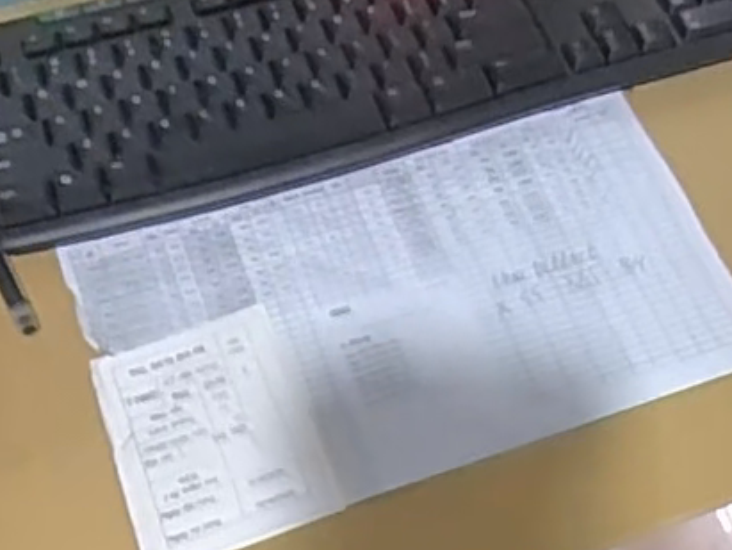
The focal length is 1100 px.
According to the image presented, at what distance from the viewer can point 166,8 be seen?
23.40 inches

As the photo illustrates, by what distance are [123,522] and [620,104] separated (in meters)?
0.321

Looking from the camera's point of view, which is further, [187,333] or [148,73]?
[148,73]

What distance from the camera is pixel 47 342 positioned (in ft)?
1.661

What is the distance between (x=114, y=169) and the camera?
1.786ft

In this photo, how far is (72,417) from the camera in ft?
1.611

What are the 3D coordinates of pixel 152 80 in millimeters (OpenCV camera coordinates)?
(-104, -94, 568)

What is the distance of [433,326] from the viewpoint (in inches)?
19.95

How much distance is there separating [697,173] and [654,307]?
4.62 inches

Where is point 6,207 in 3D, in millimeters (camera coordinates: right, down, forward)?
(-165, -30, 529)

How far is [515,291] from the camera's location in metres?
0.516

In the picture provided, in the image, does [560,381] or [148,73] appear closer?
[560,381]

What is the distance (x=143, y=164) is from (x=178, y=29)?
0.082 metres

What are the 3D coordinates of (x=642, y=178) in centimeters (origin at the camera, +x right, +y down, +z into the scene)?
(13.6, -4.6, 54.7)

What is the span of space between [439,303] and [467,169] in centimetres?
7.9

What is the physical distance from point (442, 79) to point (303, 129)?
0.240 feet

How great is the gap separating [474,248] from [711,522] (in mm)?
1130

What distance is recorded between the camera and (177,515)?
0.455 metres

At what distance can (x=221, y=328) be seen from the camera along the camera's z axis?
0.508m

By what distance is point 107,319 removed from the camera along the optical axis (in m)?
0.512
